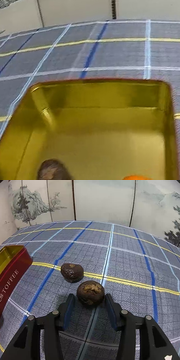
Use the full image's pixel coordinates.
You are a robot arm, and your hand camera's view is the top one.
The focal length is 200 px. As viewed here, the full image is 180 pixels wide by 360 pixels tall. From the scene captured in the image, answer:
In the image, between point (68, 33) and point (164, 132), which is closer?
point (164, 132)

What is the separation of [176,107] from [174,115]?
79mm

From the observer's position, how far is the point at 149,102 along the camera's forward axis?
0.241 m

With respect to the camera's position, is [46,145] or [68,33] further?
[68,33]

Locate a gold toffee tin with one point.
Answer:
[171, 148]

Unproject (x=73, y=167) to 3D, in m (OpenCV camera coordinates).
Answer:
(-0.021, 0.083, 0.210)

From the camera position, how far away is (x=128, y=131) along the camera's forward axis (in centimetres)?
23.2

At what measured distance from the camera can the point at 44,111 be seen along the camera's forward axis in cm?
28.0

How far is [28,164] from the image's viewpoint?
0.225m

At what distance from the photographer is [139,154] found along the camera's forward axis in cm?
20.5

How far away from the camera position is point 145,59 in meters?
0.348

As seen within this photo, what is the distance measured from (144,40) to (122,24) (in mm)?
112

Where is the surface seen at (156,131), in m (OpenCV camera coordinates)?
(0.077, 0.048, 0.223)

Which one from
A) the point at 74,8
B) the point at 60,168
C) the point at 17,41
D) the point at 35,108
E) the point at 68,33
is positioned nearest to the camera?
the point at 60,168

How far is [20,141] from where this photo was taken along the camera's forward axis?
0.760 feet

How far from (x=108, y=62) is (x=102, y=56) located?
26 mm

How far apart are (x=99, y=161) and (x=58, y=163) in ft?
0.153

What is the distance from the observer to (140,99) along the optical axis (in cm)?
24.3
